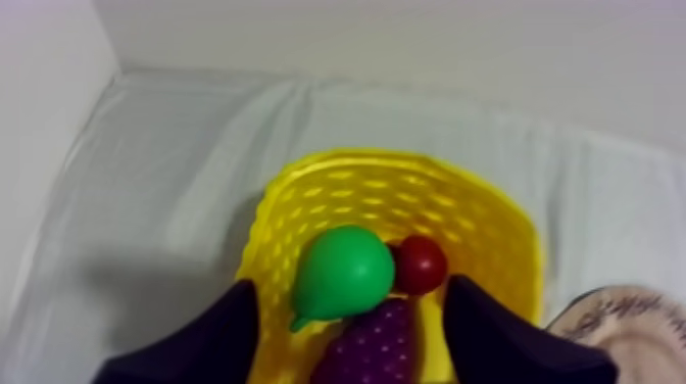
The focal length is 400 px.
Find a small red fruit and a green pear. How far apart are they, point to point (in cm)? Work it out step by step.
Small red fruit: at (421, 264), depth ≈ 31.0 cm
Green pear: at (342, 274), depth ≈ 28.9 cm
Offset across the image ≈ 6.3 cm
Depth offset = 31.0 - 28.9 = 2.1 cm
Distance = √(offset across the image² + depth offset²) = √(6.3² + 2.1²) = 6.6 cm
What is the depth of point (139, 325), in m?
0.315
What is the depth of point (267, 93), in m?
0.439
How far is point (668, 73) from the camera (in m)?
0.345
